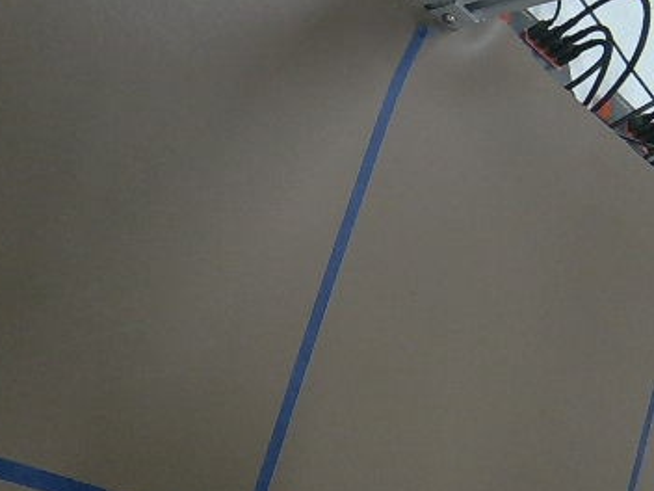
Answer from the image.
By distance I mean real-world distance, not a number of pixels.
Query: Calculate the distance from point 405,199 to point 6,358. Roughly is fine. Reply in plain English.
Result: Estimated: 11 inches.
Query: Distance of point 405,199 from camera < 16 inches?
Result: No
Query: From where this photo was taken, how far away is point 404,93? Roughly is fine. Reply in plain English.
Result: About 23 inches from the camera.
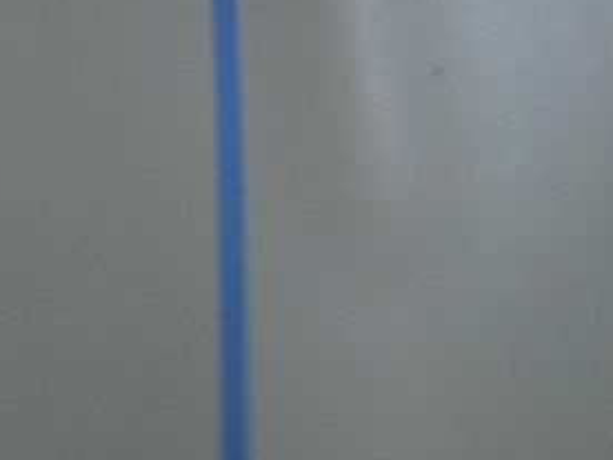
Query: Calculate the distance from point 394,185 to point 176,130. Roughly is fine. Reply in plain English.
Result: Estimated: 4 inches.
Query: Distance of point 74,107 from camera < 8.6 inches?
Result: No
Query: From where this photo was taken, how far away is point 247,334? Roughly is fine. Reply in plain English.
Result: About 15 inches from the camera.
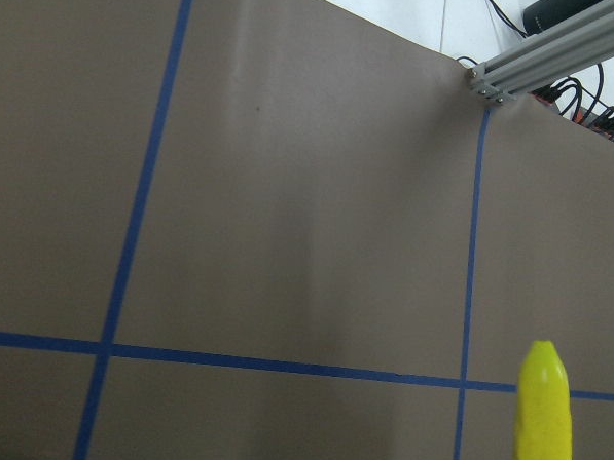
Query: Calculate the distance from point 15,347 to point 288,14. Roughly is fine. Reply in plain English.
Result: Estimated: 16 inches.
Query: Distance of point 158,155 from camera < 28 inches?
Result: Yes
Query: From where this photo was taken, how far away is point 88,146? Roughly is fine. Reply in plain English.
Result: About 16 inches from the camera.
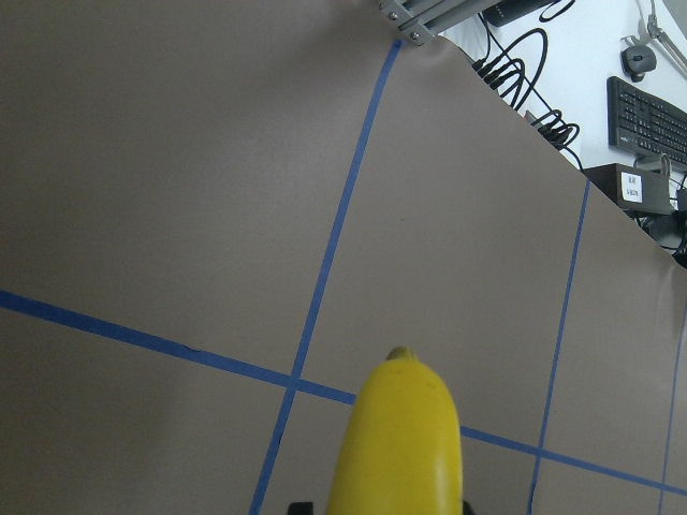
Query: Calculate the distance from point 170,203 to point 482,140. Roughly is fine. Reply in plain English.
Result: Estimated: 15 inches.
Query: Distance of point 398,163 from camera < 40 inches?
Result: Yes
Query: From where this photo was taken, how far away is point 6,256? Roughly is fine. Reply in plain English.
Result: About 12 inches from the camera.
